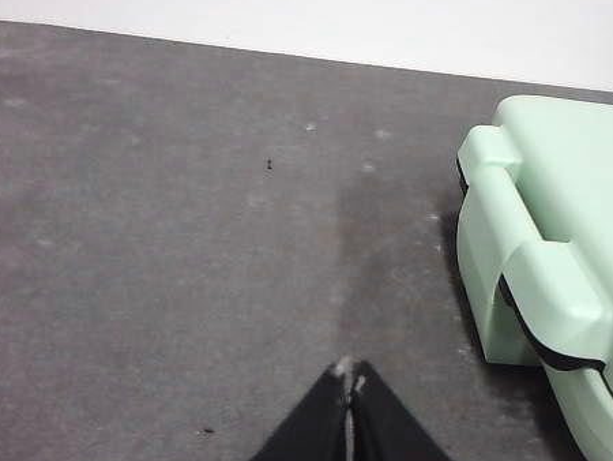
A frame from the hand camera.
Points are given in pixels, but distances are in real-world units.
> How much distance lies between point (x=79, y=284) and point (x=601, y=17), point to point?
Somewhere around 61.8 cm.
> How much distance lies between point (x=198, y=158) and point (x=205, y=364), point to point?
Somewhere around 20.8 cm.
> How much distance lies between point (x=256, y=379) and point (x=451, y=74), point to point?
Somewhere around 52.1 cm.
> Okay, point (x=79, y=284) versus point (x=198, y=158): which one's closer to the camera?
Point (x=79, y=284), I think.
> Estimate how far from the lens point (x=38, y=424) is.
I'd say 25.0 cm.
